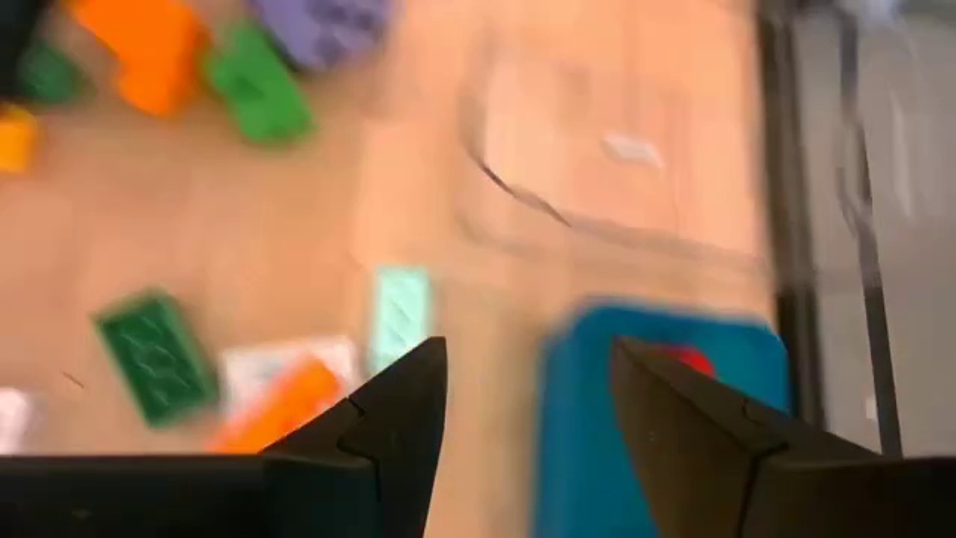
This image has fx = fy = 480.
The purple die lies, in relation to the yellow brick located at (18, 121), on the right side of it in the image.
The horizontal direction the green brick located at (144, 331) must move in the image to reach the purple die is right.
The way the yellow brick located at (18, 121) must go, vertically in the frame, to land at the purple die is up.
